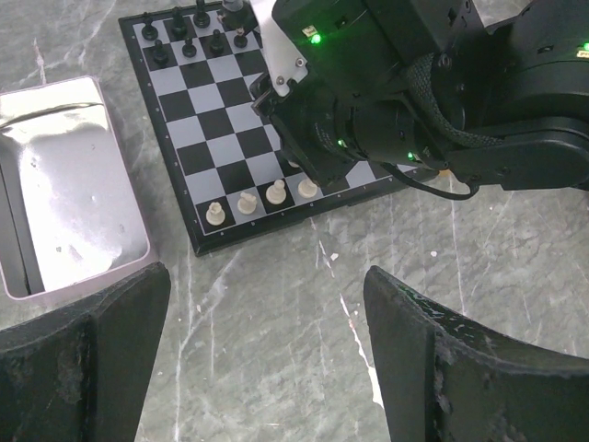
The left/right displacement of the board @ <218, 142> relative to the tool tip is six centimetres left.
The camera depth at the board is forty-one centimetres.
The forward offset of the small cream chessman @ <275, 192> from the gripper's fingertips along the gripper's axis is nineteen centimetres.
